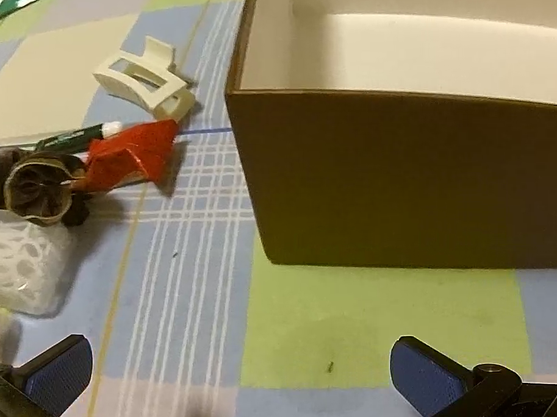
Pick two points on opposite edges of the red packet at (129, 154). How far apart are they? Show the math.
Real size ≈ 3.4 cm
Edges: (126, 129), (134, 181)
Apparent size = sqrt((134 - 126)^2 + (181 - 129)^2) = 53 px
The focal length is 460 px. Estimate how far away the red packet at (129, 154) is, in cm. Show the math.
Distance from the camera = focal length * real size / apparent size = 460 * 3.4 / 53 = 29.5 cm
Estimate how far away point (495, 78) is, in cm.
29.1
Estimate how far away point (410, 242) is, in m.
0.21
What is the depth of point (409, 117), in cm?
14.2
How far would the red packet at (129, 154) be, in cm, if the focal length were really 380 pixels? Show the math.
Distance from the camera = focal length * real size / apparent size = 380 * 3.4 / 53 = 24.4 cm
